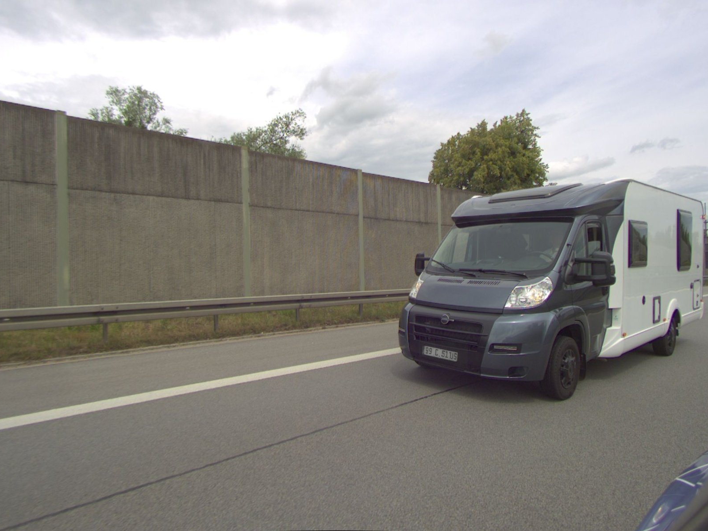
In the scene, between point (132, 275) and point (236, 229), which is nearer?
point (132, 275)

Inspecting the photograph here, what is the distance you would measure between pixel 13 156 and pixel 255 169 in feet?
16.7

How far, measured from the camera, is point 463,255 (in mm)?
7069

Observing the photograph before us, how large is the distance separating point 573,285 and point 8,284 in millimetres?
9133

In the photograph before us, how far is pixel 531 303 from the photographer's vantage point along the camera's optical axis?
4.87m

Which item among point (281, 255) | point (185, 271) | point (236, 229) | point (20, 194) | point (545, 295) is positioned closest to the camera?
point (545, 295)

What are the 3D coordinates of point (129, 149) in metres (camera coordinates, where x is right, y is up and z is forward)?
(-4.80, 2.38, 9.18)

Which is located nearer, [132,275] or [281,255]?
[132,275]

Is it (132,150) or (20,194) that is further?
(132,150)

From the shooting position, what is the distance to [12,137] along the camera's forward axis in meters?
7.80

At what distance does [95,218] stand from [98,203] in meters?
0.32

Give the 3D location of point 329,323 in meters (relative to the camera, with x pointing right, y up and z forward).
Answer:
(-0.58, -1.31, 10.32)

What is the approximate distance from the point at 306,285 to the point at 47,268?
6.12 m

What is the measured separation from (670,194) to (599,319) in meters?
2.85

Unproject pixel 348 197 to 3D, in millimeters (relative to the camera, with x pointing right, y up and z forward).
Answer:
(-191, 2007, 13368)

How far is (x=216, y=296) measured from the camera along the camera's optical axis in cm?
872

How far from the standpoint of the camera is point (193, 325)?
342 inches

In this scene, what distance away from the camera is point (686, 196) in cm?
771

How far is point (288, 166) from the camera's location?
1192 cm

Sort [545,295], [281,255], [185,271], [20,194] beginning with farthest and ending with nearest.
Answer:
1. [281,255]
2. [185,271]
3. [20,194]
4. [545,295]

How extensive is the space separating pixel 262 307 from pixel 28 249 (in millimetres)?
4444

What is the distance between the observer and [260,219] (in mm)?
11295

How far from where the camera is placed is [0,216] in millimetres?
7642
